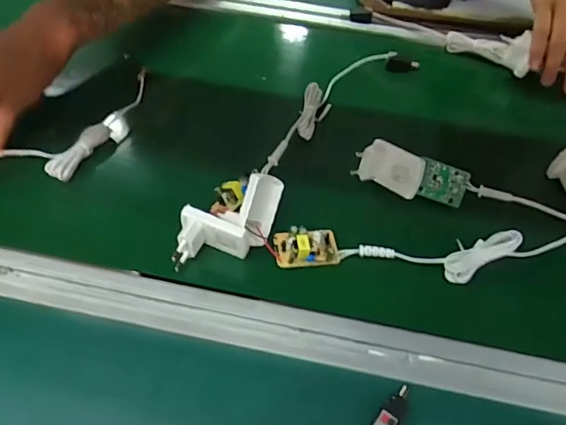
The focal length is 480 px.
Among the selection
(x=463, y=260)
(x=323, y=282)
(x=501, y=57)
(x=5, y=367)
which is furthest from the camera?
(x=323, y=282)

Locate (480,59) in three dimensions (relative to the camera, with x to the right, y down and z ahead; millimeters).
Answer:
(247, -191, 606)

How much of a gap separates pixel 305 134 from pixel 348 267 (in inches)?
9.86

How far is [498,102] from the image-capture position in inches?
23.98

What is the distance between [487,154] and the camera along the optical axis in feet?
2.088

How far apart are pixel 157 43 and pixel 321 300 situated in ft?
1.415

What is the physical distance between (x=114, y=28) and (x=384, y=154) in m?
0.343

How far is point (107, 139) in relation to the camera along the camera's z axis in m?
0.497

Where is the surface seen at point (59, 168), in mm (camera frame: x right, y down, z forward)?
(-210, -41, 455)

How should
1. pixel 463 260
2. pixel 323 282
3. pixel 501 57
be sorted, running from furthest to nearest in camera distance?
pixel 323 282 → pixel 501 57 → pixel 463 260

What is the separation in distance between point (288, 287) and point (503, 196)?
334 mm

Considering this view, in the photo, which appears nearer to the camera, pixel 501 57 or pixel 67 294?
pixel 67 294

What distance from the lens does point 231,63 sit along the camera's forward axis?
0.724 m

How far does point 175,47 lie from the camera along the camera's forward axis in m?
0.690

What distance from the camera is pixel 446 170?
1.518 ft

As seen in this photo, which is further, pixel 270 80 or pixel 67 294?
pixel 270 80

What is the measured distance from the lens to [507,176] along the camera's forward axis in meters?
0.622

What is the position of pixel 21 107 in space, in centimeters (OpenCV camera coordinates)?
(-25.4, -10.2, 47.0)

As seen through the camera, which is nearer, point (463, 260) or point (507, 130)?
point (463, 260)

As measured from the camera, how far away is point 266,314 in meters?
0.393

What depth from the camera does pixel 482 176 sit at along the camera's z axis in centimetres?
64.6

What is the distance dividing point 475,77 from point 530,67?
2.73 inches

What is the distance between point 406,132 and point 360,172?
0.870 feet
